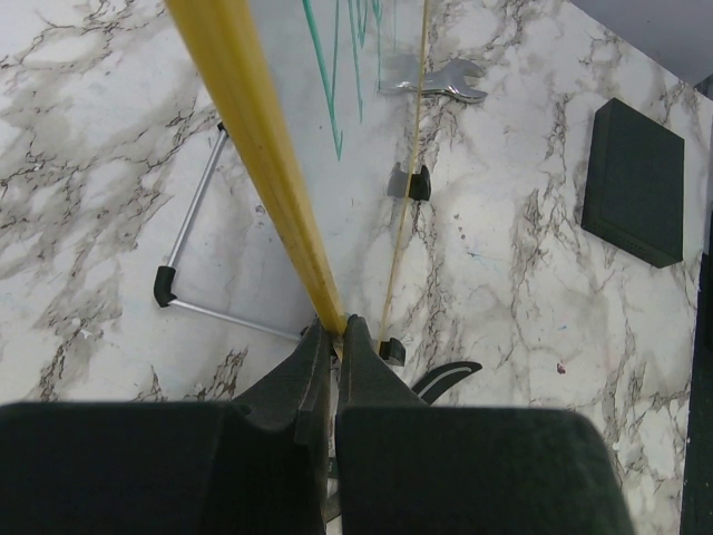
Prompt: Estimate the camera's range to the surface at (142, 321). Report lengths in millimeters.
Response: 276 millimeters.

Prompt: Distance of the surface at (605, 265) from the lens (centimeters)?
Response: Depth: 41.7 centimeters.

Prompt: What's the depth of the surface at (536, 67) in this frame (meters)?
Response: Depth: 0.477 meters.

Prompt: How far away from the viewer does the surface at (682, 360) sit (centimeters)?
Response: 41.0 centimeters, roughly.

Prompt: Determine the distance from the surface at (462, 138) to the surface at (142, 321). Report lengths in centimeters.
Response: Around 31.3 centimeters, point to point.

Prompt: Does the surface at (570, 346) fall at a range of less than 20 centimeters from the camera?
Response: no

